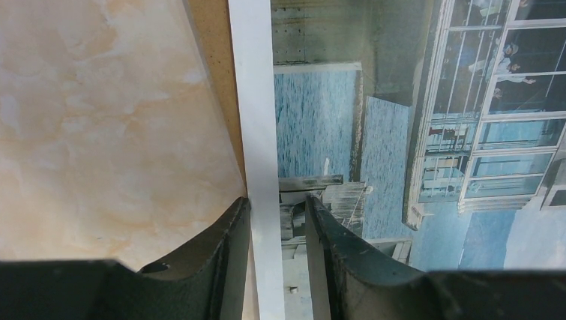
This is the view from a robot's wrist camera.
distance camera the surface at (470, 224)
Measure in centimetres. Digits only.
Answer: 15.8
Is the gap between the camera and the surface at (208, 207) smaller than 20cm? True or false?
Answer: true
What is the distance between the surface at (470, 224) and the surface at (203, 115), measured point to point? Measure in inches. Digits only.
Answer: 5.3
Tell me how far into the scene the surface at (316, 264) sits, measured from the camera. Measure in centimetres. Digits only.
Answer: 10.2
